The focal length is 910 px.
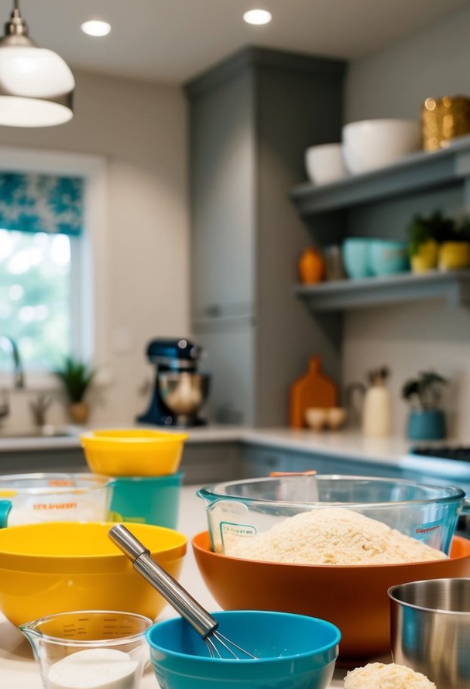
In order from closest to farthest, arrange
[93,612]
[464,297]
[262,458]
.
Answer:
[93,612] < [464,297] < [262,458]

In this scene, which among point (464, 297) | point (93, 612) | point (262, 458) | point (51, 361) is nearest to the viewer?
point (93, 612)

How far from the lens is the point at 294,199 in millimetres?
4119

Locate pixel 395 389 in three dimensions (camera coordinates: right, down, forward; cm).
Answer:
(70, 19, 395)

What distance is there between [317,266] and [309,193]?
320 mm

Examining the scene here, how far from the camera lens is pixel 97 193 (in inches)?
174

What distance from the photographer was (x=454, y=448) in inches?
117

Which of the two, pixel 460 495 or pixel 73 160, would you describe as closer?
pixel 460 495

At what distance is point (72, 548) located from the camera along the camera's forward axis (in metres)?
1.24

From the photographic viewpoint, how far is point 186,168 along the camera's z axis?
15.2 ft

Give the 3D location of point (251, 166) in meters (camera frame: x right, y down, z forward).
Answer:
(0.07, -0.78, 4.05)

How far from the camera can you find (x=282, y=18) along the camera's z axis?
362 cm

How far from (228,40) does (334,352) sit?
1.45 meters

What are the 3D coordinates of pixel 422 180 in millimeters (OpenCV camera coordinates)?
(683, -596, 3338)

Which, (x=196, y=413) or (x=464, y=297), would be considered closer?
(x=464, y=297)

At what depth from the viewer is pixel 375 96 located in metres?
4.05

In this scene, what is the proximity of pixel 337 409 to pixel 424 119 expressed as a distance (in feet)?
4.71

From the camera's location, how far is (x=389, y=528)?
3.40 feet

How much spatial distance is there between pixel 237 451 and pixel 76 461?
2.29 ft

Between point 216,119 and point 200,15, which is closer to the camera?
point 200,15

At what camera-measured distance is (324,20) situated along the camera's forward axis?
12.0 ft

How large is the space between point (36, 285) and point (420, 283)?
2.00m

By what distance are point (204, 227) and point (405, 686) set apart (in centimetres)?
382
